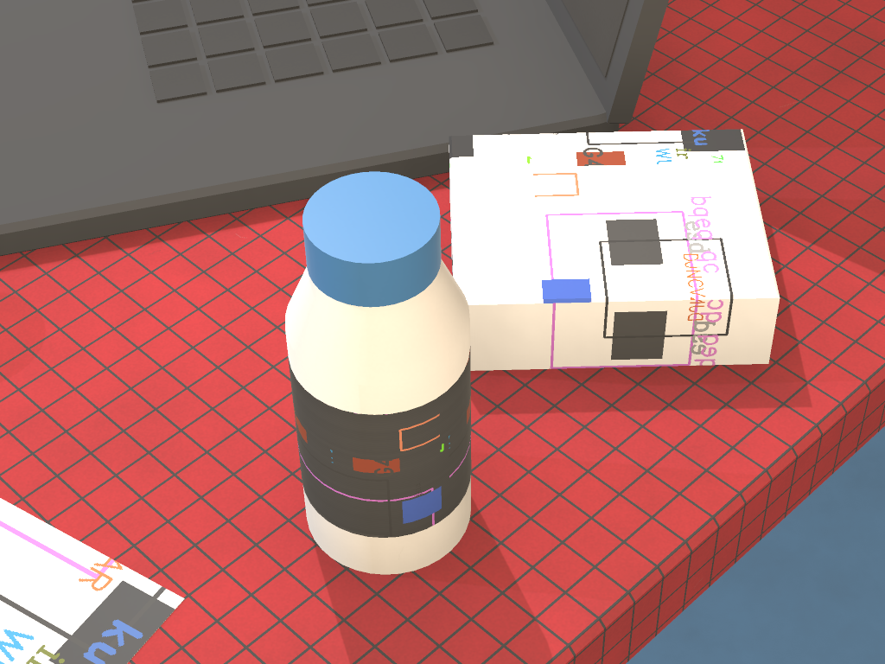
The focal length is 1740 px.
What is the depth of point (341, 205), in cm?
38.1
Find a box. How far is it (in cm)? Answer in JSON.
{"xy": [611, 250], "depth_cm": 47.8}
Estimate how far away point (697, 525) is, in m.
0.445
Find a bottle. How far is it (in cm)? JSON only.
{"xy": [380, 377], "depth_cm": 38.5}
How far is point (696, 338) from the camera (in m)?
0.475
